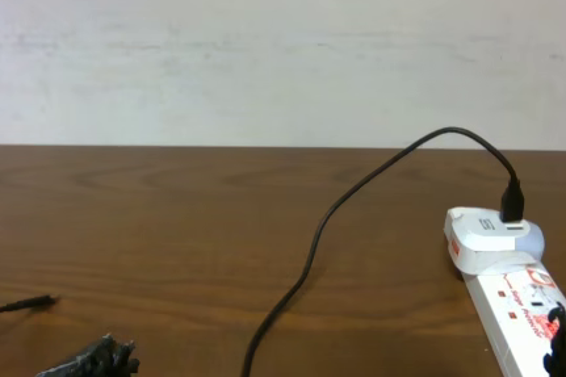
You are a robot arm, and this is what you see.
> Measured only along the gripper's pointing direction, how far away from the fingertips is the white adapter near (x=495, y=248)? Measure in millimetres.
213 millimetres.
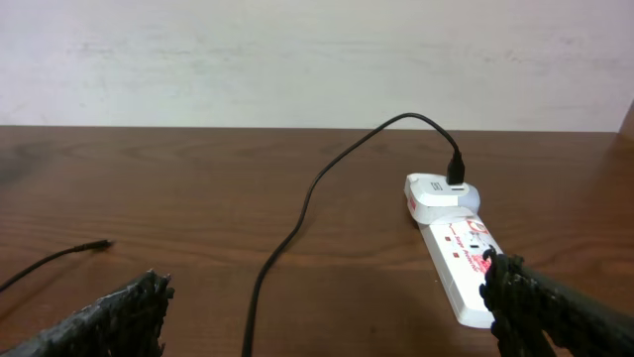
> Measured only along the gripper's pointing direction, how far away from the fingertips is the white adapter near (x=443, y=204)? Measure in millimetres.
213 millimetres.
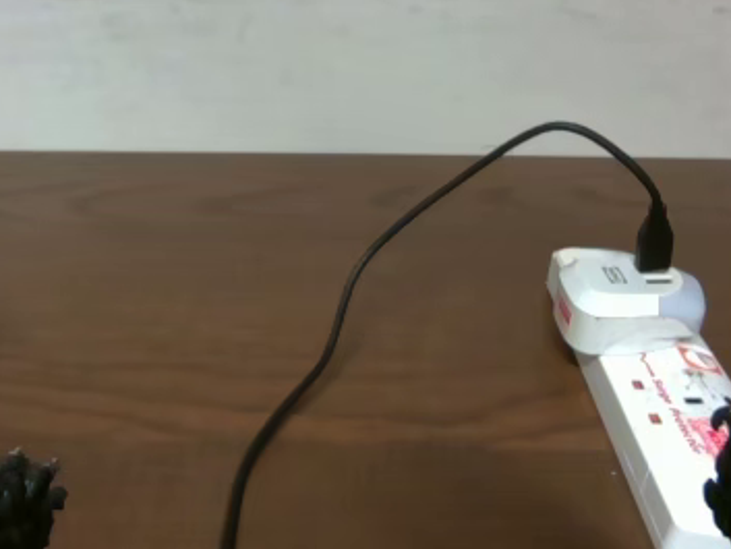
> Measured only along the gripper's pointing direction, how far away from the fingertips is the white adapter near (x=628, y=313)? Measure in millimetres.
211 millimetres.
